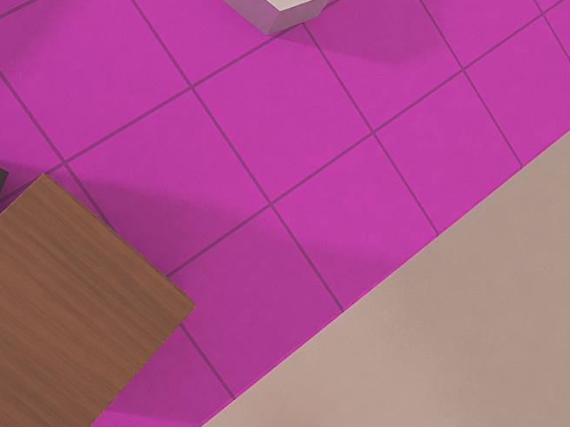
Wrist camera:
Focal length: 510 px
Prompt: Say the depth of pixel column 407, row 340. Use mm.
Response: 964 mm.

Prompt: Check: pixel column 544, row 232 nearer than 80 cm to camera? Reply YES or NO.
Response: NO.

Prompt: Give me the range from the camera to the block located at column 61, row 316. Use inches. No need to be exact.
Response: 5 in.

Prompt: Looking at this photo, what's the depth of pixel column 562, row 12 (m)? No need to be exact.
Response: 0.23 m.

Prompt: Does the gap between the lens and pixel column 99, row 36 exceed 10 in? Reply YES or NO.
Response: NO.

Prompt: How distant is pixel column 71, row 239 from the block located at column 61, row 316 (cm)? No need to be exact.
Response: 2 cm.

